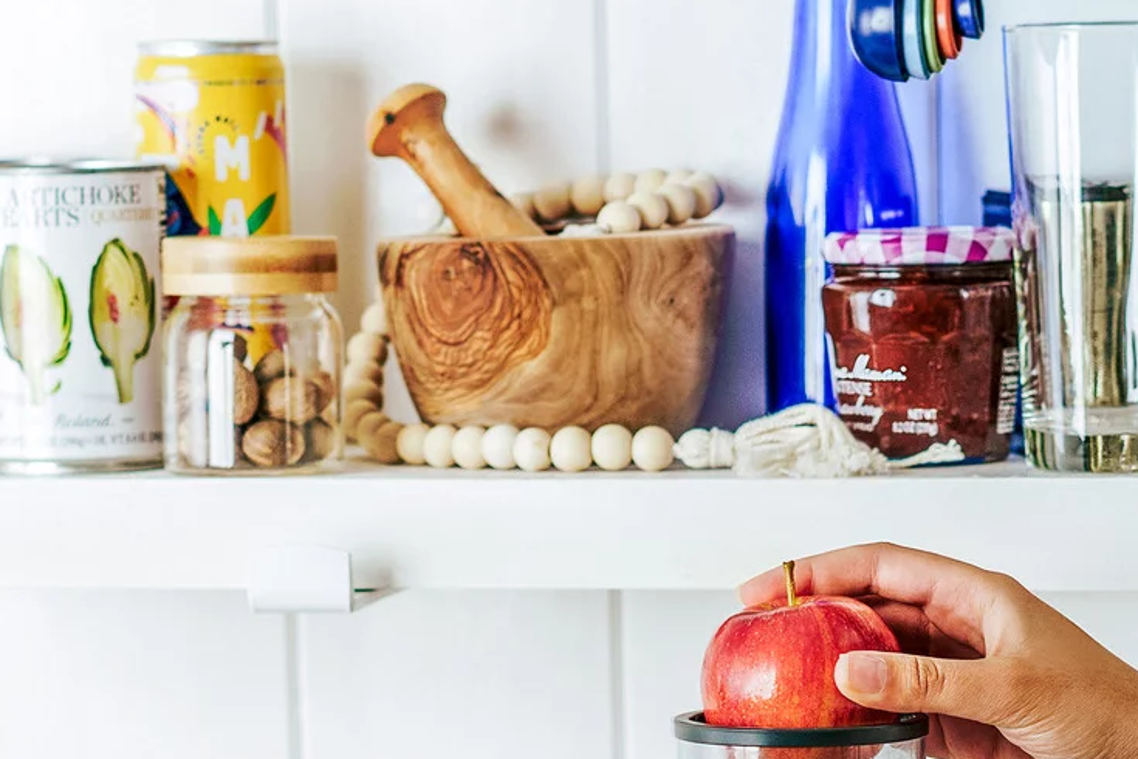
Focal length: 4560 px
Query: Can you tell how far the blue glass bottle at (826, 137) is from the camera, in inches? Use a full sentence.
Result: The camera is separated from the blue glass bottle at (826, 137) by 69.7 in.
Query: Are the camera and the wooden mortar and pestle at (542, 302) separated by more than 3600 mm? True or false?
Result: False.
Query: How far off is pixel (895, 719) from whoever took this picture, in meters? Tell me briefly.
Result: Pixel (895, 719) appears at a camera distance of 1.580 m.
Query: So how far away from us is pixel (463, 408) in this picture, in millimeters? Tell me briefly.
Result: The depth of pixel (463, 408) is 1737 mm.
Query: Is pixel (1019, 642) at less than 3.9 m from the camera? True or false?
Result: True.
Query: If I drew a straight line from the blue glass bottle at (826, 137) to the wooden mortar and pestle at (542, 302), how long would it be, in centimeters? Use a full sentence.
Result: The actual distance between the blue glass bottle at (826, 137) and the wooden mortar and pestle at (542, 302) is close to 14.1 cm.
